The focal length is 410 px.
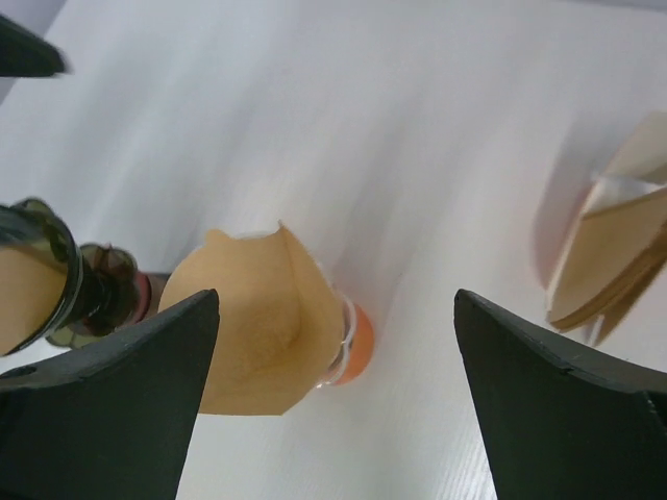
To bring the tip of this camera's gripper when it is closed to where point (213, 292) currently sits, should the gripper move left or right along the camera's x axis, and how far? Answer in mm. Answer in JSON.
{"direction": "left", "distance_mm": 44}

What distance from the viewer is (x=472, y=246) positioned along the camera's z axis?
0.423 m

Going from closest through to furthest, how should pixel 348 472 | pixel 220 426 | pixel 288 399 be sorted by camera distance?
pixel 288 399 < pixel 348 472 < pixel 220 426

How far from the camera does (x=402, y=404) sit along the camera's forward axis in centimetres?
39.5

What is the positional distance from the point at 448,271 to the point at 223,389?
27.2 cm

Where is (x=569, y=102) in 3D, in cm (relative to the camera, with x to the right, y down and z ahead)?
(25.5, -16.5, 44.4)

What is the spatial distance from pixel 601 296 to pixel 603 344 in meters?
0.078

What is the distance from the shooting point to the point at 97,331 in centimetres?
31.8

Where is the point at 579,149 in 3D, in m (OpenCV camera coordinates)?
(0.256, -0.109, 0.427)

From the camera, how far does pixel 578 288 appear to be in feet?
1.161

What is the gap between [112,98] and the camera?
592 millimetres

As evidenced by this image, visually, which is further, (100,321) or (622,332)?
(622,332)

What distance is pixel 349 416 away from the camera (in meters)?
0.403

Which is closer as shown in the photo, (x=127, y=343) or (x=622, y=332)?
(x=127, y=343)

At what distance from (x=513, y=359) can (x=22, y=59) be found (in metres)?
0.233

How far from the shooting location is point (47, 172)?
57.8 centimetres

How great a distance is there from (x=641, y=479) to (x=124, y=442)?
0.094 meters

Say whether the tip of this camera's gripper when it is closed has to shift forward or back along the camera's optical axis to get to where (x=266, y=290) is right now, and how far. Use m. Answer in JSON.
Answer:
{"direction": "forward", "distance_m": 0.104}

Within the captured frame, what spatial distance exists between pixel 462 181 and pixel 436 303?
0.137 m

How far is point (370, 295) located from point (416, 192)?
0.412ft

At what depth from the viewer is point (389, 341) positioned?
1.361 feet

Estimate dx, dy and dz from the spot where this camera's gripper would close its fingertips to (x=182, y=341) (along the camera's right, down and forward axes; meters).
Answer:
(-0.043, 0.009, -0.033)

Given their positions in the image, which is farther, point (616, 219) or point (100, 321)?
point (616, 219)

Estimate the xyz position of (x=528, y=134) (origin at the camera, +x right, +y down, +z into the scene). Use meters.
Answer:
(0.209, -0.129, 0.443)

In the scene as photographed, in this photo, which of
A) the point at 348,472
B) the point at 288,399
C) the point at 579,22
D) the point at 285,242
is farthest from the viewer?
the point at 579,22

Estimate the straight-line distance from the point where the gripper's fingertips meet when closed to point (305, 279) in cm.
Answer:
9.0

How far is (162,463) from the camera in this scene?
0.337 ft
